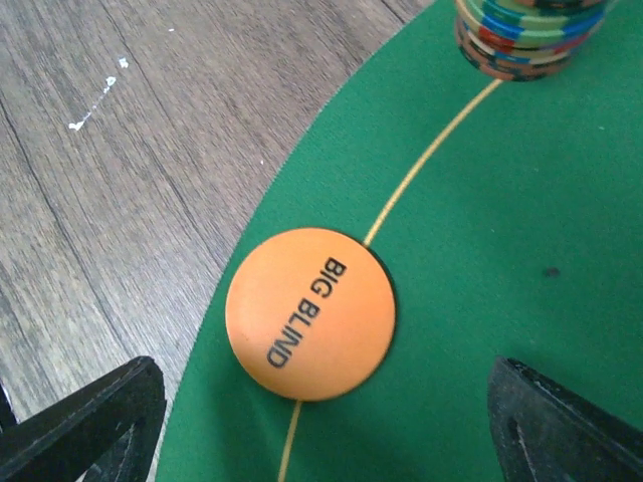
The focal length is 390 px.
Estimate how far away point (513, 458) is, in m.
0.082
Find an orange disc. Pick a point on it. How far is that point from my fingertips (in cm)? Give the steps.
Where the fingertips would meet: at (326, 382), depth ≈ 9.5 cm
Orange disc: at (311, 303), depth ≈ 11.2 cm
Ahead = object depth − fingertip depth = 11.2 − 9.5 = 1.7 cm
Right of the fingertips ≈ -0.4 cm
Down from the fingertips ≈ -1.6 cm
Total distance = √(ahead² + right² + down²) = √(1.7² + (-0.4)² + (-1.6)²) = 2.4 cm
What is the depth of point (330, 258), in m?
0.114
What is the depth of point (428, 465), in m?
0.102
